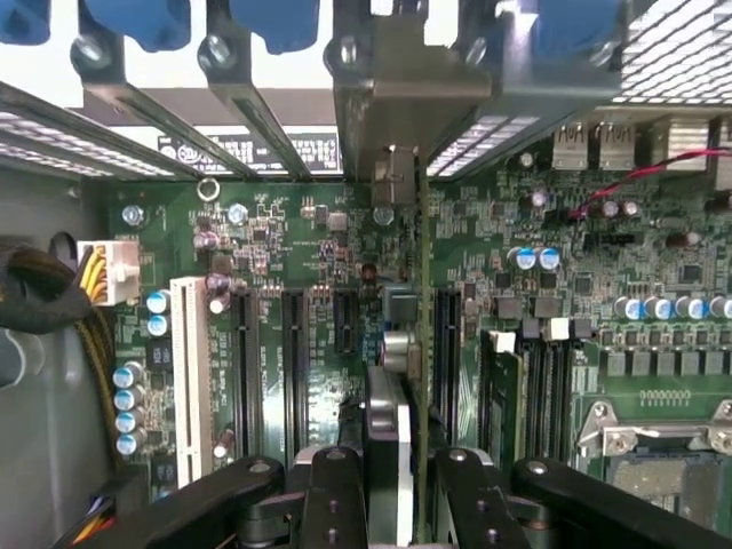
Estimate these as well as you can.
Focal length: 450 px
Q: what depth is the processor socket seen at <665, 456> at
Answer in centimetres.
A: Around 19.0 cm.
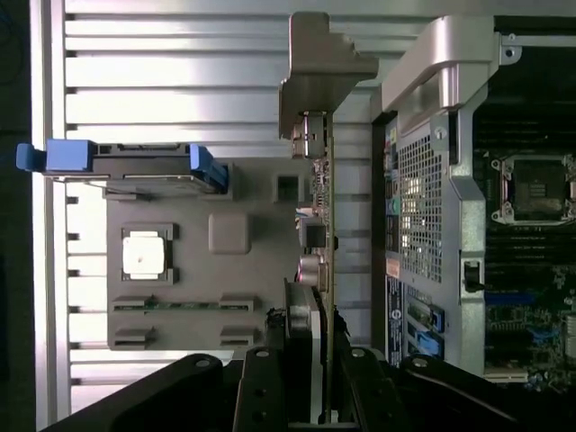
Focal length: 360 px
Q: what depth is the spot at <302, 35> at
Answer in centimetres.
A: Around 10.2 cm.
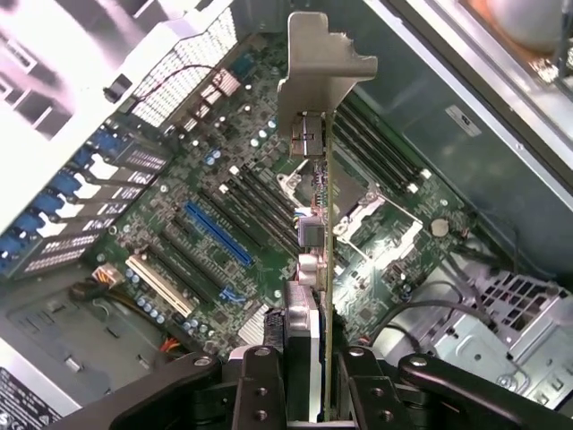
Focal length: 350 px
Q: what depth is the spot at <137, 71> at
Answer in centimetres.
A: Around 22.0 cm.
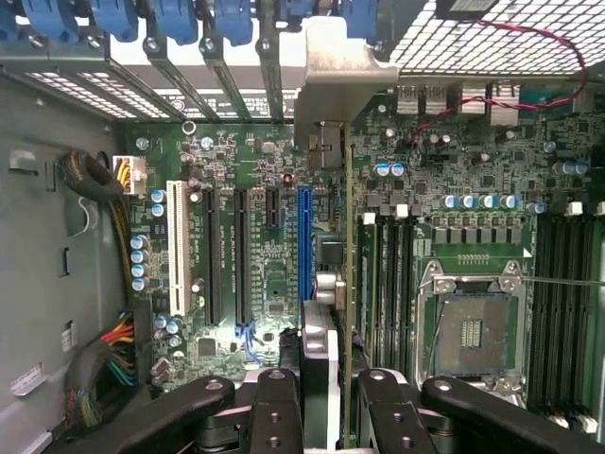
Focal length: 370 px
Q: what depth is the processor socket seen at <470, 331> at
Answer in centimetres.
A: Around 25.7 cm.
